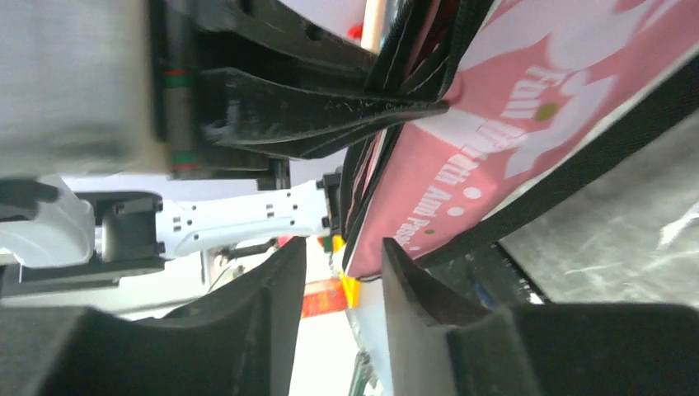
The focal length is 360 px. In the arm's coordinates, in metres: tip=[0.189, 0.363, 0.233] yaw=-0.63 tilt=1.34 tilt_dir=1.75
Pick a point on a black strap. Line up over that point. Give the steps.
Black strap: at (636, 125)
Spot straight below the gripper: (684, 212)
Offset right in the image ≈ 0.006 m, ignoring height (the point only appears left of the landing spot because of the viewpoint)
Offset up in the image ≈ 0.050 m
Image right, in the arm's axes = (cos(yaw), sin(yaw)) = (cos(-0.63), sin(-0.63)) = (0.808, -0.589)
Image up, in the arm's axes = (-sin(yaw), cos(yaw)) = (0.589, 0.808)
Move = offset right × image right + offset up × image up = 0.006 × (0.808, -0.589) + 0.050 × (0.589, 0.808) = (0.034, 0.037) m
Target = tip + move = (0.189, 0.363) + (0.034, 0.037) = (0.223, 0.400) m
Distance to move = √(0.034² + 0.037²) = 0.050 m
Lined up before moving (within 0.02 m)? 0.050 ≥ 0.02, so no
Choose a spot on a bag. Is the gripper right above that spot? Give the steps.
Bag: at (574, 86)
Spot straight below the gripper: (684, 212)
Offset right in the image ≈ 0.009 m, ignoring height (the point only appears left of the landing spot because of the viewpoint)
Offset up in the image ≈ 0.067 m
Image right, in the arm's axes = (cos(yaw), sin(yaw)) = (cos(-0.63), sin(-0.63)) = (0.808, -0.589)
Image up, in the arm's axes = (-sin(yaw), cos(yaw)) = (0.589, 0.808)
Move = offset right × image right + offset up × image up = 0.009 × (0.808, -0.589) + 0.067 × (0.589, 0.808) = (0.047, 0.049) m
Target = tip + move = (0.189, 0.363) + (0.047, 0.049) = (0.236, 0.412) m
Distance to move = √(0.047² + 0.049²) = 0.068 m
Lined up (within 0.02 m)? 0.068 ≥ 0.02, so no
